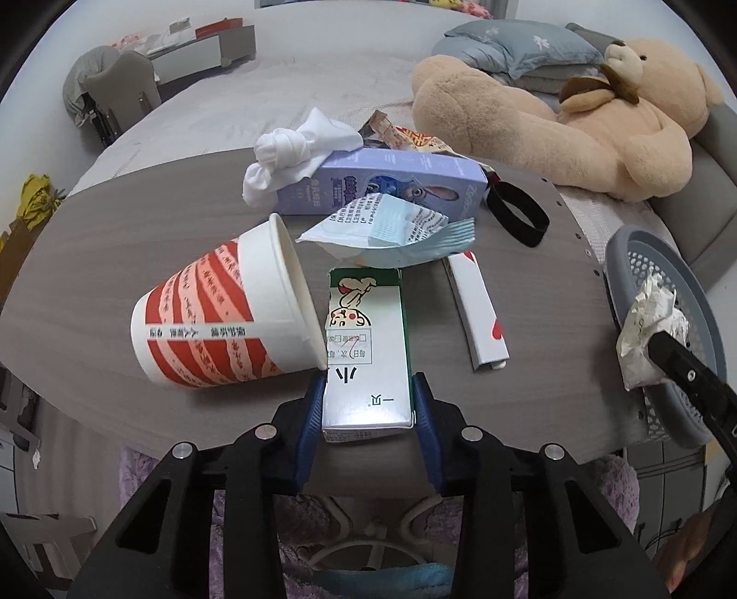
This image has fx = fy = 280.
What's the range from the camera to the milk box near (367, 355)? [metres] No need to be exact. I'd say 0.12 metres.
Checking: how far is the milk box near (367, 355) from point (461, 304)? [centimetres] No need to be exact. Straight line: 7 centimetres.
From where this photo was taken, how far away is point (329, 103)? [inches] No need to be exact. Roughly 23 inches from the viewpoint.
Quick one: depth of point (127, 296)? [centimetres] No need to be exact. The depth is 16 centimetres.
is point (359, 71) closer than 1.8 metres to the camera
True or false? true
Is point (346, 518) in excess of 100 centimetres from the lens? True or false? false
